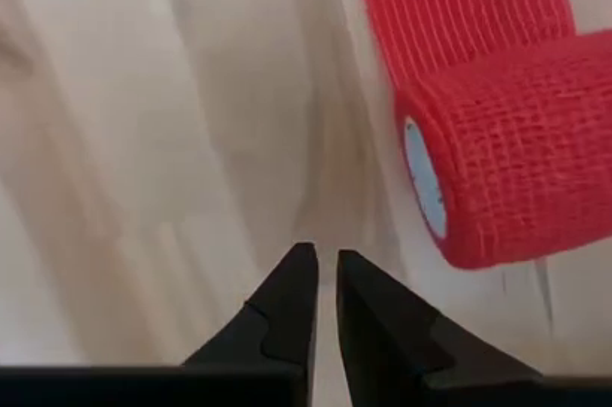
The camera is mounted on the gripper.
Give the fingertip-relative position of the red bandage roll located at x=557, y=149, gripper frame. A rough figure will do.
Right by 4 cm / up by 3 cm / back by 1 cm.
